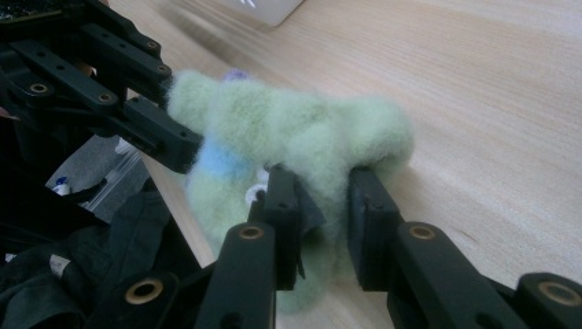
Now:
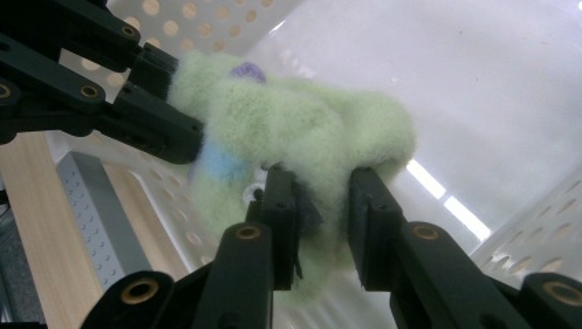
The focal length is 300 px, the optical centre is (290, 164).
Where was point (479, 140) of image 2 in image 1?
out of view
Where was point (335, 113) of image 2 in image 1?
moved
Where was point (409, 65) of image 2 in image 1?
out of view
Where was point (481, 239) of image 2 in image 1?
out of view
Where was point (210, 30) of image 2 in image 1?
out of view
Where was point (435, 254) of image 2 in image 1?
on the gripper
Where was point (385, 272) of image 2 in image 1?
on the gripper
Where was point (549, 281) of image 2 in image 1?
on the gripper
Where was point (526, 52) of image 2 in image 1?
out of view
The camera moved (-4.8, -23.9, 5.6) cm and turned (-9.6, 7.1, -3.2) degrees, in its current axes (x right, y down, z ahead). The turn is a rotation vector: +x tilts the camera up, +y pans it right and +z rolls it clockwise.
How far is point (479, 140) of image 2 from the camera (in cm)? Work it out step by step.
Match in image 1: out of view, so can't triangulate
Estimated depth ≈ 15.3 cm
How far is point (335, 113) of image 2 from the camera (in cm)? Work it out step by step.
Match in image 1: it moved, so can't triangulate
Estimated depth ≈ 9.6 cm
